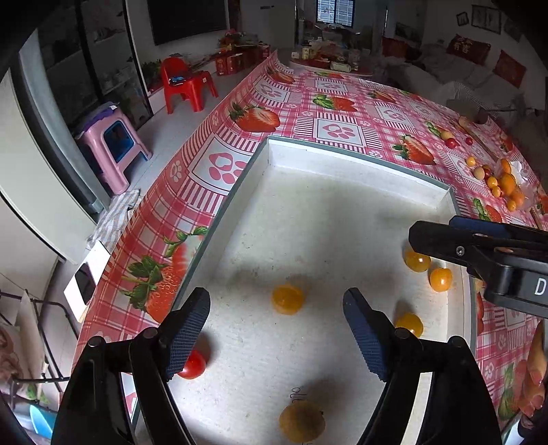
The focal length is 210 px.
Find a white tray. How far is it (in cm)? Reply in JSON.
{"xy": [359, 161], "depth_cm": 19.2}
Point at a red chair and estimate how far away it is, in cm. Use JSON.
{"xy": [185, 83], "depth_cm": 130.4}
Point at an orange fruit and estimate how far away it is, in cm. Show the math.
Position in the image: (288, 299)
Endpoints: (272, 292), (302, 306)
Size in pixels = √((302 − 272)² + (306 − 292)²) = 33 px
Real size ≈ 2.2 cm
Depth = focal length × real size / size in pixels = 210 × 2.2 / 33 = 14.0 cm
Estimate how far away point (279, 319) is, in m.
0.136
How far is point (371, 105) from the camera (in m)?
0.350
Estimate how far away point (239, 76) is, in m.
2.132
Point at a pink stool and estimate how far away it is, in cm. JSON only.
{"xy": [113, 150], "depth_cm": 89.6}
